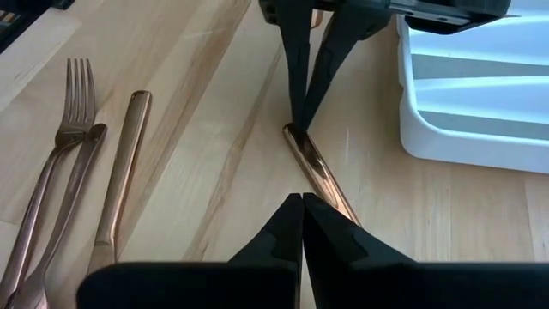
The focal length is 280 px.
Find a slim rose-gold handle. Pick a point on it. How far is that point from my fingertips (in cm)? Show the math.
Where the fingertips would meet: at (303, 203), depth ≈ 10.9 cm
Slim rose-gold handle: at (104, 253), depth ≈ 16.1 cm
Forward = object depth - fingertip depth = 16.1 - 10.9 = 5.2 cm
Right of the fingertips ≈ -11.1 cm
Down from the fingertips ≈ 3.8 cm
Straight-line distance = √(forward² + right² + down²) = √(5.2² + (-11.1)² + 3.8²) = 12.8 cm
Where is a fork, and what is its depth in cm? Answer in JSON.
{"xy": [79, 112], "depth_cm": 20.6}
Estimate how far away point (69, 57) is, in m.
0.235
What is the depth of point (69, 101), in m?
0.211
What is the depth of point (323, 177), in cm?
18.4
